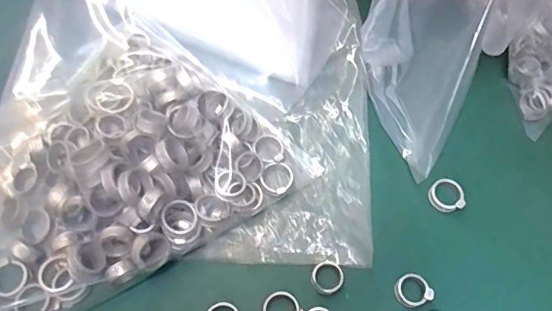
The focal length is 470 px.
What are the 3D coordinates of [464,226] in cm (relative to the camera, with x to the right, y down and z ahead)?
(14.4, 5.4, 36.0)

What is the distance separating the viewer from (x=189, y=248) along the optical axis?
1.139 ft

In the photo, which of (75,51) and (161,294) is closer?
(161,294)

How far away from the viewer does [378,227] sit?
35.8 cm

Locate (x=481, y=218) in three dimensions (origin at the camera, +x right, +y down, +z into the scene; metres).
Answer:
(0.158, 0.049, 0.362)

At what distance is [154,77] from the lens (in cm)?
35.7

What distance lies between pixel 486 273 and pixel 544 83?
0.171 m

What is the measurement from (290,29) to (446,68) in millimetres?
128

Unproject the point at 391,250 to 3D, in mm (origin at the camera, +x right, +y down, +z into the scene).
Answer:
(86, 71, 352)

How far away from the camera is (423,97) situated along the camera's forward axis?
379mm

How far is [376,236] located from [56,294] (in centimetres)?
23.0

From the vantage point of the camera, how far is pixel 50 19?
427 millimetres

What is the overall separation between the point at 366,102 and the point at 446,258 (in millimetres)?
138

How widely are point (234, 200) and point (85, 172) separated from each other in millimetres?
105

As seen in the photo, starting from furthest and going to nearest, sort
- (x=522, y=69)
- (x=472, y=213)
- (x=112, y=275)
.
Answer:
(x=522, y=69), (x=472, y=213), (x=112, y=275)

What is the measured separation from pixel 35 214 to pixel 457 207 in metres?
0.319

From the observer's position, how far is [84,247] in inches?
12.92

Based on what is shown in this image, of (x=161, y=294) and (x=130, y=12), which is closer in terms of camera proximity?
(x=161, y=294)

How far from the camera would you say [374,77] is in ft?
1.315

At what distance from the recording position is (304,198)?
1.202ft

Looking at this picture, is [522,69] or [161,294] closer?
[161,294]

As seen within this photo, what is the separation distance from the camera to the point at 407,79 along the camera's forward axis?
0.392m

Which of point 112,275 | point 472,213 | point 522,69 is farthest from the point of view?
point 522,69
